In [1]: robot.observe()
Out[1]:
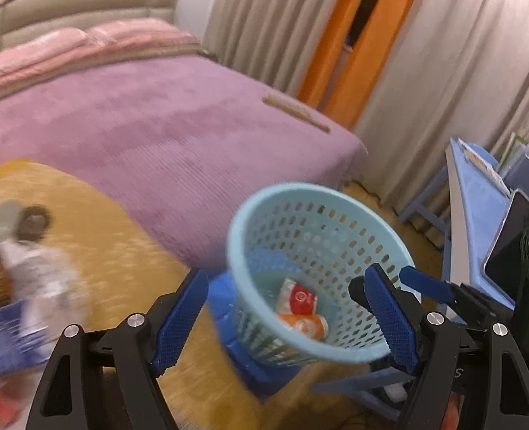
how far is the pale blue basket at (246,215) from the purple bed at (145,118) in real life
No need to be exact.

0.65m

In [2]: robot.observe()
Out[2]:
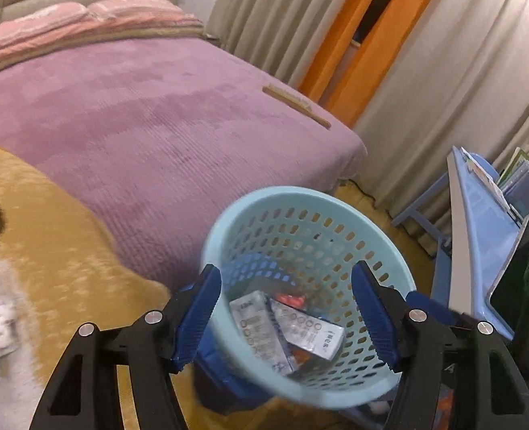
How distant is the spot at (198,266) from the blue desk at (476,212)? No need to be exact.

0.75m

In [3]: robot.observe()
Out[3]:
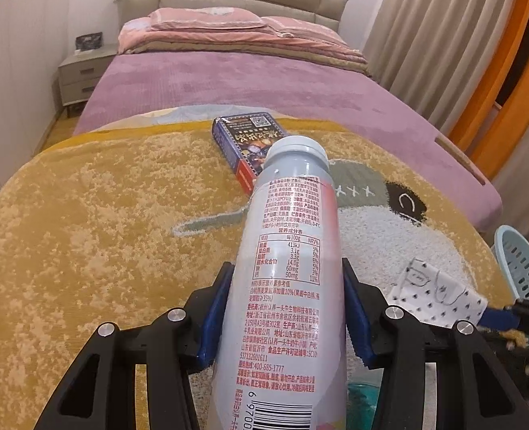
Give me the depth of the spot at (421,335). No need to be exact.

0.06m

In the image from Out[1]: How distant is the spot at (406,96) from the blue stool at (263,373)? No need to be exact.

1.68m

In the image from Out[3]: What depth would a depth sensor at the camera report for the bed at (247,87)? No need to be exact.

0.83m

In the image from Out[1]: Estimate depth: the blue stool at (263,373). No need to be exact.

0.39m

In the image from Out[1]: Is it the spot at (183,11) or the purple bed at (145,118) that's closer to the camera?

the purple bed at (145,118)

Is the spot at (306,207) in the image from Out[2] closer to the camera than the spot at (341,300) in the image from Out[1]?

yes

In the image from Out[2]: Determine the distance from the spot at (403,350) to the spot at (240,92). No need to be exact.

1.00m

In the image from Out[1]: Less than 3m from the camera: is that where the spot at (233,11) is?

yes

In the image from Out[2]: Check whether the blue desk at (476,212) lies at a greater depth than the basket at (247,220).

yes

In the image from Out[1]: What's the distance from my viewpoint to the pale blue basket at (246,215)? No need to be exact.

0.29m

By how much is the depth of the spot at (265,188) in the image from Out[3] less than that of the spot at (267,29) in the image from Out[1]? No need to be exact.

1.52m

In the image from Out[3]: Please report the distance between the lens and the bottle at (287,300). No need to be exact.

0.08m

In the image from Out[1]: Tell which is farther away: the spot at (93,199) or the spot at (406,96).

the spot at (406,96)

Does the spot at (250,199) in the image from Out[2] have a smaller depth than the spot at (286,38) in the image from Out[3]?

yes

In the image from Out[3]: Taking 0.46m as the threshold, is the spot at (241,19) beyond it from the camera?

yes

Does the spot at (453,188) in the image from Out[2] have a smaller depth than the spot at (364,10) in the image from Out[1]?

yes

